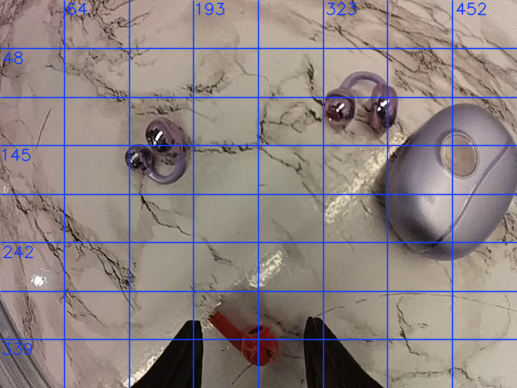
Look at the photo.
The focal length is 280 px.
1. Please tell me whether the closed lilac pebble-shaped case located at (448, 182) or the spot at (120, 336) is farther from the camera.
spot at (120, 336)
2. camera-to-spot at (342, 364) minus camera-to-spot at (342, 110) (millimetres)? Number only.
-40
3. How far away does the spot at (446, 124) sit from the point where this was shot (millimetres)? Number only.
81
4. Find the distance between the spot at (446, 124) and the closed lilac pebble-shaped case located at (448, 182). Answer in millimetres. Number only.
22
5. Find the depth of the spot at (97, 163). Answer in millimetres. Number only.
132
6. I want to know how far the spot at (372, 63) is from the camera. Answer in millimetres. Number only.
111
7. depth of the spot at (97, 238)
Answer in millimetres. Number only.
127
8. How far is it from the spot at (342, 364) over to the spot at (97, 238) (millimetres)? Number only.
124
